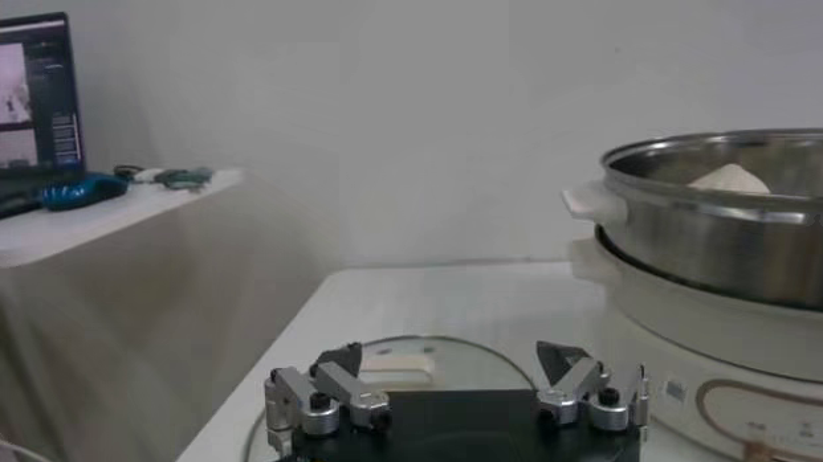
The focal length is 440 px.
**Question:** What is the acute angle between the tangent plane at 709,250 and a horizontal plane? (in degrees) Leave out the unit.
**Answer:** 88

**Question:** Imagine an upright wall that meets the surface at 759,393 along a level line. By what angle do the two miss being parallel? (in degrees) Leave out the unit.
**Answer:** 5

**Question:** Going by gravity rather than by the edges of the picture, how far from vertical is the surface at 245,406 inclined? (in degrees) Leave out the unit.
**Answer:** 90

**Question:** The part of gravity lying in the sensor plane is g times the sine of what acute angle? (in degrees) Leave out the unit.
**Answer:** 72

